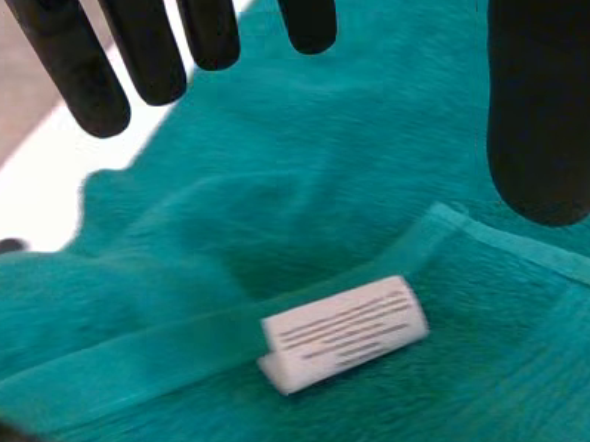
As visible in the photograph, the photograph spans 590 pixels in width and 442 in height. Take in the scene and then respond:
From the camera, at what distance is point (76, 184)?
45.7 cm

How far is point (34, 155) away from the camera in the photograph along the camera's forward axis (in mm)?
572

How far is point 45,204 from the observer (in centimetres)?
46.6

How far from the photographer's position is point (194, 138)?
380 millimetres

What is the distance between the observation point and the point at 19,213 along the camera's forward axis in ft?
1.607

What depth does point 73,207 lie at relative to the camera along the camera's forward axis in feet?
1.412

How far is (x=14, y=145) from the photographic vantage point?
625 millimetres

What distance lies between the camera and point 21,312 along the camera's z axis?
21.2 centimetres

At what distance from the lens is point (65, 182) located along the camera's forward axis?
1.544ft
